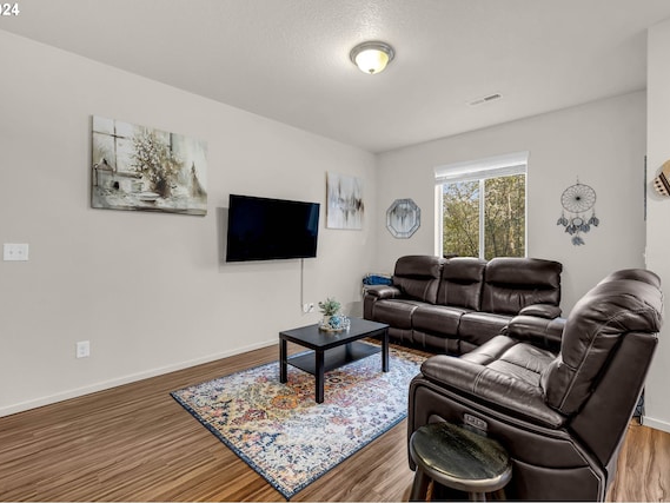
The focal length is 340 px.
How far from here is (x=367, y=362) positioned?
338 centimetres

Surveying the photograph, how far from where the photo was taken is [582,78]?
114 inches

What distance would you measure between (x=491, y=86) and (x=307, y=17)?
6.07ft

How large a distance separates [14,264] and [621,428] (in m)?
3.55

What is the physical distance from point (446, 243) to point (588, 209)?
5.52 feet

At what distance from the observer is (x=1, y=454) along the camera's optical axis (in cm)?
198

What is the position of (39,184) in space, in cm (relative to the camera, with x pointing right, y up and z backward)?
(-216, 49, -252)

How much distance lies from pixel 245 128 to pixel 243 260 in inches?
57.0

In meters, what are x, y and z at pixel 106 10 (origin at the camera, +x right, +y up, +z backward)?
(-1.43, 1.51, -2.15)

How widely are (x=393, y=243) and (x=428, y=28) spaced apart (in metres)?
3.26

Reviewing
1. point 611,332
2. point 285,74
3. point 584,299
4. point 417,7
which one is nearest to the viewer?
point 611,332

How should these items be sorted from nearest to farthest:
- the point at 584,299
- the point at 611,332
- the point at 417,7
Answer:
the point at 611,332 → the point at 584,299 → the point at 417,7

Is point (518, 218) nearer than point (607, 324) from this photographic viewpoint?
No

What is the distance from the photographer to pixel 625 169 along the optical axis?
323cm

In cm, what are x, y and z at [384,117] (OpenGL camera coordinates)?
(57, 153, -384)

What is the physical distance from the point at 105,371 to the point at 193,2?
280cm

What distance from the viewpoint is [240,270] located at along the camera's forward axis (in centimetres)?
372

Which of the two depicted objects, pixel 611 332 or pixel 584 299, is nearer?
pixel 611 332

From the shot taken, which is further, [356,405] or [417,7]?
[356,405]

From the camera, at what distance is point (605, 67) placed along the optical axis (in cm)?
272

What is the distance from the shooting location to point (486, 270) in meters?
3.89

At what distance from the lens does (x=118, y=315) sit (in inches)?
114

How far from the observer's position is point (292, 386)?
2800mm
